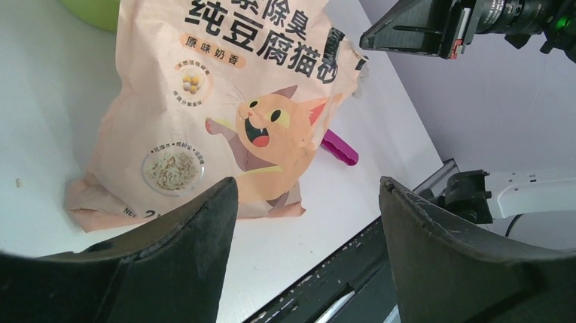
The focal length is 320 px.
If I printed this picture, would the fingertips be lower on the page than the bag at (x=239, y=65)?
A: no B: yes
B
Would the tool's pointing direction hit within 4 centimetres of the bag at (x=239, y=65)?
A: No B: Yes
A
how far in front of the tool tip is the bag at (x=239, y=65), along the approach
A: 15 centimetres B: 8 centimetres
A
